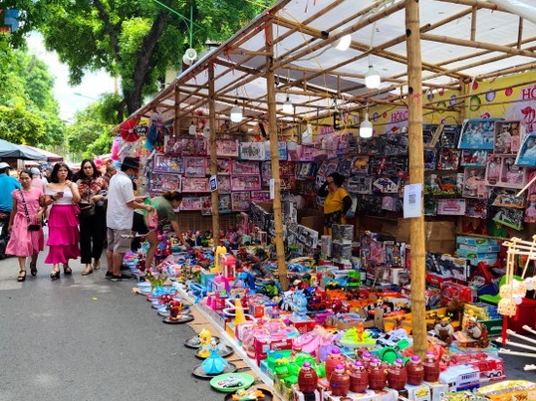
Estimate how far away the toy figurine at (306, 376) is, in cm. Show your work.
Opposite edges: (308, 362), (306, 394)
Real span: about 22.8 cm
Apparent span = sqrt((308 - 306)^2 + (394 - 362)^2) = 32 px
Focal length: about 480 px
Depth = focal length * real span / apparent span = 480 * 22.8 / 32 = 342.0 cm
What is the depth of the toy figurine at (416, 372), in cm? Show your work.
Opposite edges: (414, 355), (416, 385)
Real span: about 22.0 cm
Apparent span = sqrt((416 - 414)^2 + (385 - 355)^2) = 30 px
Depth = focal length * real span / apparent span = 480 * 22.0 / 30 = 352.0 cm
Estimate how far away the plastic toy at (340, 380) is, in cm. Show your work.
Opposite edges: (339, 364), (339, 396)
Real span: about 22.4 cm
Apparent span = 396 - 364 = 32 px
Depth = focal length * real span / apparent span = 480 * 22.4 / 32 = 336.0 cm
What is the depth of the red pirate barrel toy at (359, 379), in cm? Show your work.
Opposite edges: (358, 361), (358, 393)
Real span: about 22.4 cm
Apparent span = 393 - 361 = 32 px
Depth = focal length * real span / apparent span = 480 * 22.4 / 32 = 336.0 cm
